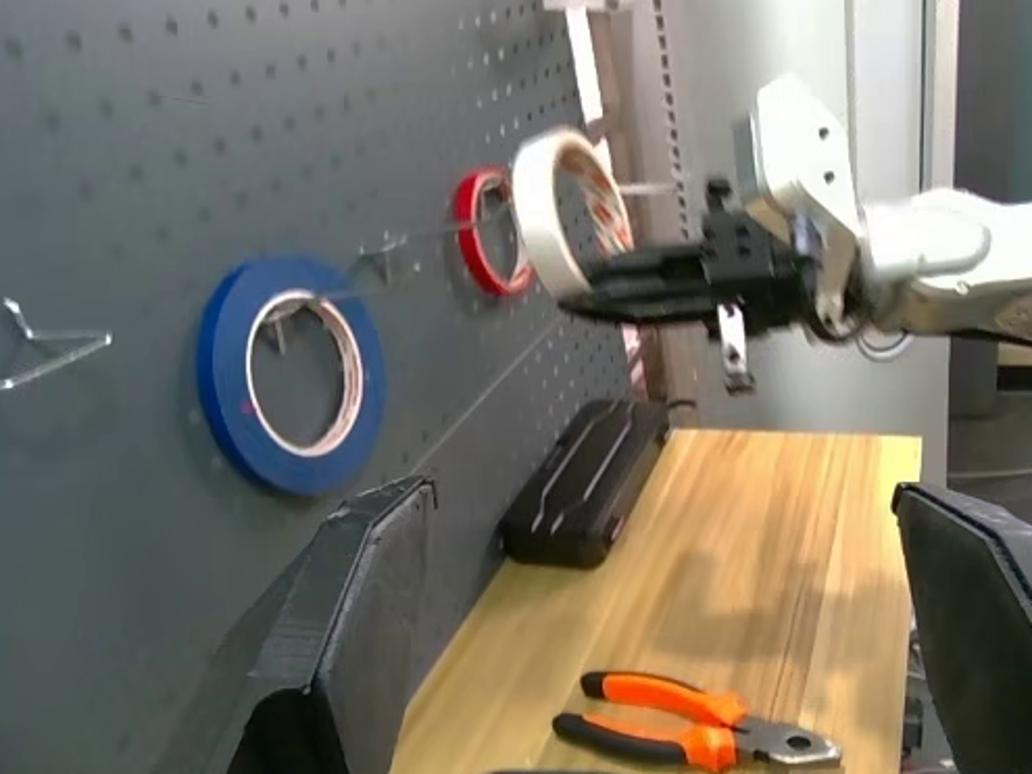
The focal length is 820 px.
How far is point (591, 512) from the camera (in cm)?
60.3
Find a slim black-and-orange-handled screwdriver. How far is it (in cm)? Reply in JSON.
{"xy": [724, 735], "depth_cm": 42.7}
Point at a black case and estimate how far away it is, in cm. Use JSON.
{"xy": [566, 516], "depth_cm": 60.5}
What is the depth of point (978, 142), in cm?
156.1
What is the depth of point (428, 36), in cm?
51.2
